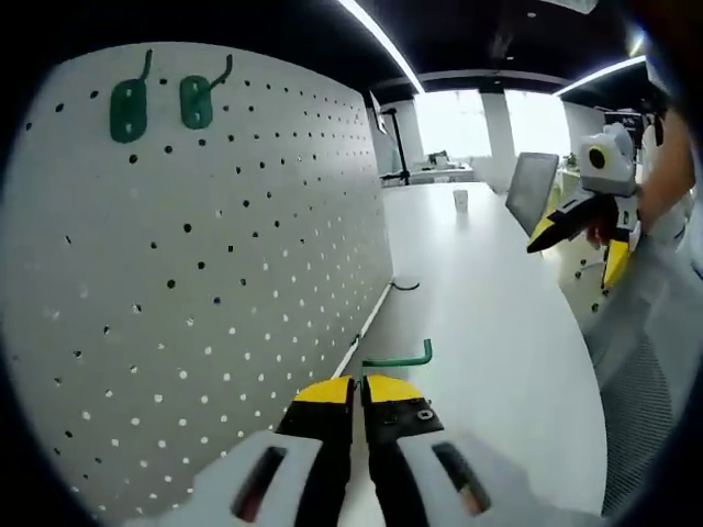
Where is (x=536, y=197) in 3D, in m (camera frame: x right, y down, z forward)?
(0.728, -0.285, 0.684)

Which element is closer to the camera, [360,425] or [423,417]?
[423,417]

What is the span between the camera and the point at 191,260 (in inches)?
4.62

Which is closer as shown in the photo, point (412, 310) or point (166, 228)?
point (166, 228)

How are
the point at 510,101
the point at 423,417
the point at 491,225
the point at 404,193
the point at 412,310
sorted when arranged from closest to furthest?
the point at 423,417 → the point at 412,310 → the point at 491,225 → the point at 404,193 → the point at 510,101

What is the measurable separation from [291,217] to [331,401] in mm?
162

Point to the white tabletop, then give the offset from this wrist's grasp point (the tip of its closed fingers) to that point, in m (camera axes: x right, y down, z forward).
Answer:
[483,329], offset (0.193, 0.040, 0.171)

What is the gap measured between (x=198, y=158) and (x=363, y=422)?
0.917 ft

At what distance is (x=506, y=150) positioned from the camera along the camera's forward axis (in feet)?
13.091

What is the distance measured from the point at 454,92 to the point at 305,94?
5.761 metres

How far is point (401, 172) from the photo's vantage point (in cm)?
195.4

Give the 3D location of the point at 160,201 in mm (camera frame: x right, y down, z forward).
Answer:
(-110, -38, 94)

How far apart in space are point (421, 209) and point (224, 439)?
105.8 cm

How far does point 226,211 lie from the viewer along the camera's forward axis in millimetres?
139

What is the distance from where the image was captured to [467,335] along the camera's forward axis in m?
0.295

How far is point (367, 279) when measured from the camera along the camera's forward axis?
359mm

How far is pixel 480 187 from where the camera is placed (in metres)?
1.360

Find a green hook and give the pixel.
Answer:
(406, 361)

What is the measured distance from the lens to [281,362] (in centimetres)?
19.1

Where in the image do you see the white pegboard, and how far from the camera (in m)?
(209, 286), 0.130 m
